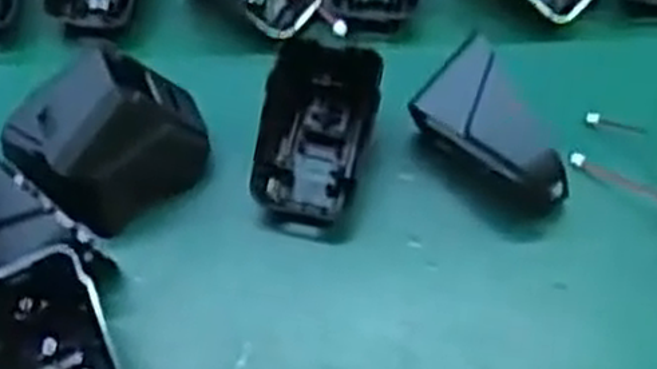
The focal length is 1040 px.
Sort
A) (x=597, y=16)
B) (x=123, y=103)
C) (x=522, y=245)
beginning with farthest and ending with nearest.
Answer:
(x=597, y=16)
(x=522, y=245)
(x=123, y=103)

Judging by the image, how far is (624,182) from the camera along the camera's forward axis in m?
0.423

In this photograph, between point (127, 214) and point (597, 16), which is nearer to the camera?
point (127, 214)

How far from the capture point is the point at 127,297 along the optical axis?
1.344ft

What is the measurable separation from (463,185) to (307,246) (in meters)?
0.070

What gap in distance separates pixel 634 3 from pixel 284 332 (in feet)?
0.731

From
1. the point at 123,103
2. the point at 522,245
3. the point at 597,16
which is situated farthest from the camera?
the point at 597,16

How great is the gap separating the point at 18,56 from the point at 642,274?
0.956 ft

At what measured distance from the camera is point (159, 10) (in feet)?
1.608

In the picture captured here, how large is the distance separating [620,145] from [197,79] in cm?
18.8

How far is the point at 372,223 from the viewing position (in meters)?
0.429

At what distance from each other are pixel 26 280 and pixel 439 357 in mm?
156

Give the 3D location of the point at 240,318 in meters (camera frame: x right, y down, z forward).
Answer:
(-0.034, 0.052, 0.407)

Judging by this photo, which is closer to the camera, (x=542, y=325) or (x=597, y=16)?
(x=542, y=325)

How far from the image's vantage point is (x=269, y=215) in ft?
1.406

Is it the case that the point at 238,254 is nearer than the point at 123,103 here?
No

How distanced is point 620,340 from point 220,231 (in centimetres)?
16.3

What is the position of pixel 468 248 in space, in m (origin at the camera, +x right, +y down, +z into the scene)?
(0.056, 0.025, 0.421)

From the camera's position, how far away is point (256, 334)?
403mm

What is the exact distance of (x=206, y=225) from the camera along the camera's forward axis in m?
0.431

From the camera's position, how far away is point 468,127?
40.2cm

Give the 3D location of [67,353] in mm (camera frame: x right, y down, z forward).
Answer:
(-93, 60, 374)

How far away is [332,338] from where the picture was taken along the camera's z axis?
0.402 meters
